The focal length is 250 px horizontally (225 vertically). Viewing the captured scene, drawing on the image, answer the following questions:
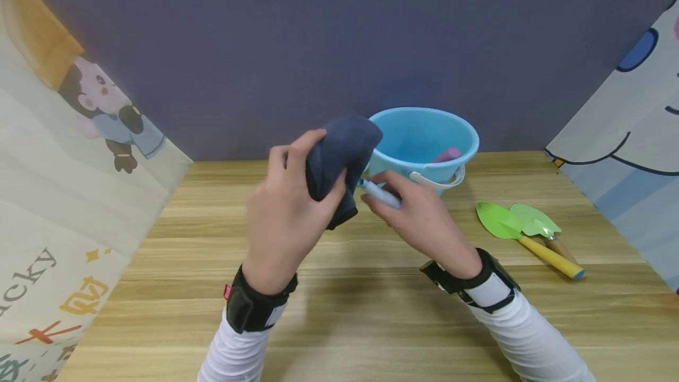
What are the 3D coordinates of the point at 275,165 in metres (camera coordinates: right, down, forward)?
(-0.059, -0.028, 0.237)

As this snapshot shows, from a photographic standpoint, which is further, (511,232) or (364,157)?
(511,232)

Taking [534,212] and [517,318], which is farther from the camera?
[534,212]

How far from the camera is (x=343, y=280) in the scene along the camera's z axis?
0.462m

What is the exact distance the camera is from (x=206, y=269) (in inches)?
19.14

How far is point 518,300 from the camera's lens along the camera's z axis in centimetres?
27.1

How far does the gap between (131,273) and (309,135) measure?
50.3 cm

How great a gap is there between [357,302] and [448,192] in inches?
14.45

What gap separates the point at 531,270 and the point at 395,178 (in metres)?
0.375

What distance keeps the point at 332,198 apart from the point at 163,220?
1.670 feet

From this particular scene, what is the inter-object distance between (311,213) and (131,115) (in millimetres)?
543

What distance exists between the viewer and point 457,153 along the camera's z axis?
0.425 m

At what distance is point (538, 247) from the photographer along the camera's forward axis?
47.2cm

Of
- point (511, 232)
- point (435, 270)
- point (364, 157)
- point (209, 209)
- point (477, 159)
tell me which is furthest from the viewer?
point (477, 159)

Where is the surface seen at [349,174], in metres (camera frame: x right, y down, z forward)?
(0.014, -0.020, 0.270)

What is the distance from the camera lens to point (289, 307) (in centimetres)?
43.3

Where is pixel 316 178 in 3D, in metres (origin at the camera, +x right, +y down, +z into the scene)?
(-0.019, -0.014, 0.235)

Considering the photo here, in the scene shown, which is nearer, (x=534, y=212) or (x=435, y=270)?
(x=435, y=270)

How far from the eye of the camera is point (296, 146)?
0.711 ft

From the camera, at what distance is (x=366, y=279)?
459mm

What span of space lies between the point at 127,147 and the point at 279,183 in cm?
48.3

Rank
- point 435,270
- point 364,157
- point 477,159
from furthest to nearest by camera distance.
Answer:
point 477,159 > point 435,270 > point 364,157

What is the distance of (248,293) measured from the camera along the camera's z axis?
23.5cm
